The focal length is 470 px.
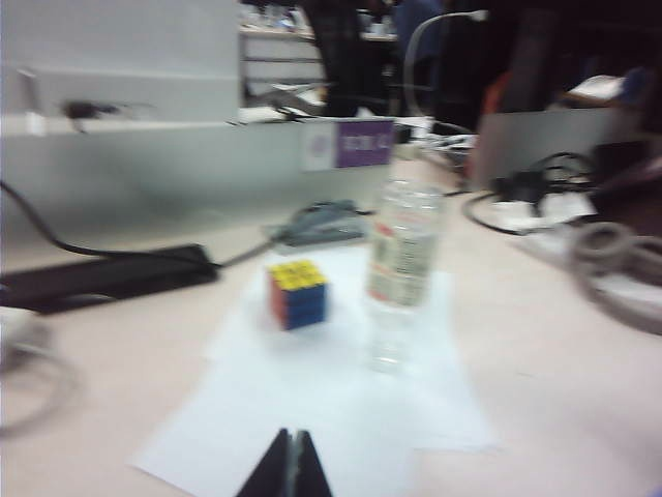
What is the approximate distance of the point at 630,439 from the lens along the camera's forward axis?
0.446 meters

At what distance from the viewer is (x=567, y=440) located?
43.9cm

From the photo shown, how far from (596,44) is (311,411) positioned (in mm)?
1122

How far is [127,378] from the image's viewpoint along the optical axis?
462 millimetres

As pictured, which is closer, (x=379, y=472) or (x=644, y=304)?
(x=379, y=472)

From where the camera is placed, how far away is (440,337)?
21.96 inches

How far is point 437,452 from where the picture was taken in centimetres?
41.5

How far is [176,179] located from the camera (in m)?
0.691

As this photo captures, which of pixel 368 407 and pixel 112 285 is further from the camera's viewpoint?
pixel 112 285

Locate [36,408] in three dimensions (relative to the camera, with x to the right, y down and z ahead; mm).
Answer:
(-271, 142, 421)

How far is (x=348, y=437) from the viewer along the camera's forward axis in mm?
421

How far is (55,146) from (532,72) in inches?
36.19

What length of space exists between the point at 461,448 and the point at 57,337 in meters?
0.428

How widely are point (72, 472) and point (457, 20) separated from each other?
1034mm

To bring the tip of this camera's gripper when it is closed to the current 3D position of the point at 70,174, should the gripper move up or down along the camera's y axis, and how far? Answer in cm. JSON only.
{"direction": "up", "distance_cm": 13.7}

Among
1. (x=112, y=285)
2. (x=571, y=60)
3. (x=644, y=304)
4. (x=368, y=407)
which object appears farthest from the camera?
(x=571, y=60)

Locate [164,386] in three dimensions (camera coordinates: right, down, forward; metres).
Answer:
(-0.169, 0.133, 0.456)

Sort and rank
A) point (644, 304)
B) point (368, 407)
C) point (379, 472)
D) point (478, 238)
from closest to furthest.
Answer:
1. point (379, 472)
2. point (368, 407)
3. point (644, 304)
4. point (478, 238)

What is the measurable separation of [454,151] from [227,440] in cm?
87.6

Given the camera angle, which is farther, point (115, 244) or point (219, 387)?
point (115, 244)

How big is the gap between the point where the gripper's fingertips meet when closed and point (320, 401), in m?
0.377

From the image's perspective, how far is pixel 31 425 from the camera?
40.6 centimetres

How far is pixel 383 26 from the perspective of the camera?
4112 millimetres

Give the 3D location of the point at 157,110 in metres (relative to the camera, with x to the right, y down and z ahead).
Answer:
(-0.293, -0.224, 0.760)

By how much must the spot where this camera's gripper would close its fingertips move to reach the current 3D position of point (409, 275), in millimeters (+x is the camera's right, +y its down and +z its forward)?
(72, -14, 328)

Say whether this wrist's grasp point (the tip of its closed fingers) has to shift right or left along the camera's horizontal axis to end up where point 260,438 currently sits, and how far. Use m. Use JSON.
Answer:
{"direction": "left", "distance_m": 0.061}

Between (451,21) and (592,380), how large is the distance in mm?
809
